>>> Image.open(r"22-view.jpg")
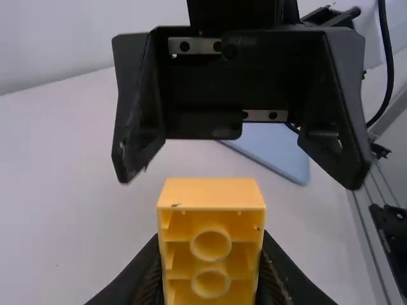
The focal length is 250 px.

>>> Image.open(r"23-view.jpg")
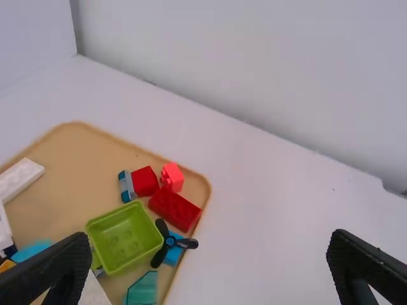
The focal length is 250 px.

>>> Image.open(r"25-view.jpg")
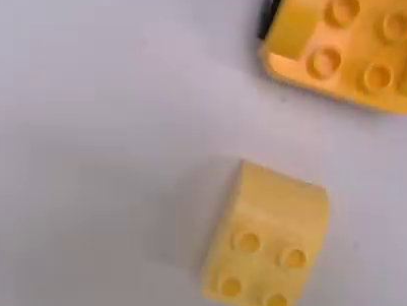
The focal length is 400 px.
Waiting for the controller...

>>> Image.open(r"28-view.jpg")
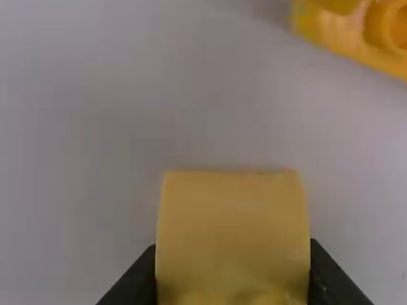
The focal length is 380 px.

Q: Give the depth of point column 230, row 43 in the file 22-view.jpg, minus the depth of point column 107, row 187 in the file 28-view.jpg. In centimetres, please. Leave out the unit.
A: 3
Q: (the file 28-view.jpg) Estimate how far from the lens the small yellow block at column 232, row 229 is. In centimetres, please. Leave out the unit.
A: 8
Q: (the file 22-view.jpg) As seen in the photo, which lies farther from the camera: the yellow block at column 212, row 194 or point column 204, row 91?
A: point column 204, row 91
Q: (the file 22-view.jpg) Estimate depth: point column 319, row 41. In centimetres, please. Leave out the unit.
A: 13
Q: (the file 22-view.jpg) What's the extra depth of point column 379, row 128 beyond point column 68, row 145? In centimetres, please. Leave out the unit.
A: 44
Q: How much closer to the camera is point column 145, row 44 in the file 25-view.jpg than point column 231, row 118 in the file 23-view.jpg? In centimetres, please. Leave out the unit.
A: 38
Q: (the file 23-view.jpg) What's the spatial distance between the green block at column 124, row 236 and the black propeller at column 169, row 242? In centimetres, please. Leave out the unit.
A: 5
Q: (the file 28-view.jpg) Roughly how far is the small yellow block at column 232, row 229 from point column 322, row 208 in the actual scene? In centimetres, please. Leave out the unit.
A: 3
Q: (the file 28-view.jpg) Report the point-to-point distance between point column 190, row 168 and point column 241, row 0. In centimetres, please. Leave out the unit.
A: 4
